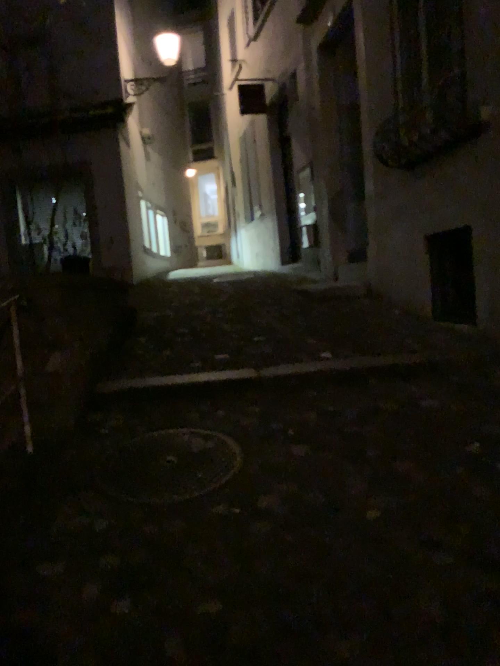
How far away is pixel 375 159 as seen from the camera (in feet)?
15.8

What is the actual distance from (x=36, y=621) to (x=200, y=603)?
499 mm

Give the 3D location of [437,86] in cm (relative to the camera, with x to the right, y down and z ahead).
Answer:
(132, -168, 380)

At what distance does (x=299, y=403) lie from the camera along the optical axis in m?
3.18

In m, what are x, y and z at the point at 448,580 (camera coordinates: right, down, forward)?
(0.65, 0.83, 1.77)

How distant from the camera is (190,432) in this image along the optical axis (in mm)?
2889

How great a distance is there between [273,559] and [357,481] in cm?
63

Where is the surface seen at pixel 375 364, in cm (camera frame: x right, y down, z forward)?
(85, 26, 365)

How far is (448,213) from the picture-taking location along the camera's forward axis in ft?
14.0

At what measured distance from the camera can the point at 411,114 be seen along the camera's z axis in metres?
3.92

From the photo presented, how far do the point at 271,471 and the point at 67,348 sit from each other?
1320mm

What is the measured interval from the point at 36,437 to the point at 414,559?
190cm

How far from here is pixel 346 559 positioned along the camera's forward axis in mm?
1884

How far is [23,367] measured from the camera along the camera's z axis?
9.38 ft

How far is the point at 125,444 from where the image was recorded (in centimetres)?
279

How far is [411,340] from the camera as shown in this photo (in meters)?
4.10

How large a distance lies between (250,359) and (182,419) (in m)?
0.98
